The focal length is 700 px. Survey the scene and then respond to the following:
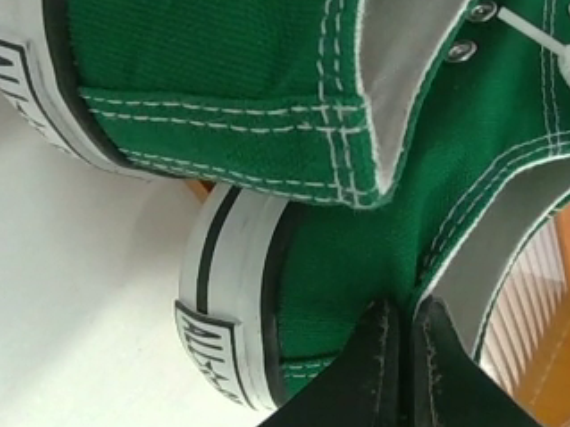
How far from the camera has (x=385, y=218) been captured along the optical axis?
0.140m

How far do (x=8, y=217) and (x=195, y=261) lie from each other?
0.048m

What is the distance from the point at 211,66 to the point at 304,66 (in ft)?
0.048

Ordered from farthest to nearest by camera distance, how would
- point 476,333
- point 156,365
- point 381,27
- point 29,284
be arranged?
1. point 156,365
2. point 29,284
3. point 476,333
4. point 381,27

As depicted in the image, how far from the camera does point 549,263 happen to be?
454 millimetres

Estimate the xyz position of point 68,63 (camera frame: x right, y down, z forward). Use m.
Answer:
(-0.033, -0.023, 0.116)

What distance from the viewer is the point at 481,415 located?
8.0cm

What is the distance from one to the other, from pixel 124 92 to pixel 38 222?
0.257 ft

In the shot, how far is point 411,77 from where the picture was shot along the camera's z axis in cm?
12.3

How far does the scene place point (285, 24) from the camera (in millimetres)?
98

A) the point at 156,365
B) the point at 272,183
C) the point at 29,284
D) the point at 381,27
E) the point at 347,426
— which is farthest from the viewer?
the point at 156,365

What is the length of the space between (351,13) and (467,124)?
0.058 metres

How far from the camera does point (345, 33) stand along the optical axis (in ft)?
0.304

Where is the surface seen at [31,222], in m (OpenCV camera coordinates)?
(-0.059, 0.002, 0.177)

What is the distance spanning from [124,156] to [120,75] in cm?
2.0

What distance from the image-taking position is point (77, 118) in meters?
0.122

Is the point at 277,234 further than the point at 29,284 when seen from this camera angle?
No

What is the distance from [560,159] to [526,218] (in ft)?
0.053

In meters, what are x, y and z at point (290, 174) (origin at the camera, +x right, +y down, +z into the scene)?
(0.001, -0.006, 0.103)

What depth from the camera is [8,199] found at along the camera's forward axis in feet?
0.564

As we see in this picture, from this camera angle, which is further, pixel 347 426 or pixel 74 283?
pixel 74 283

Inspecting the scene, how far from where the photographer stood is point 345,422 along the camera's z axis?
3.18 inches
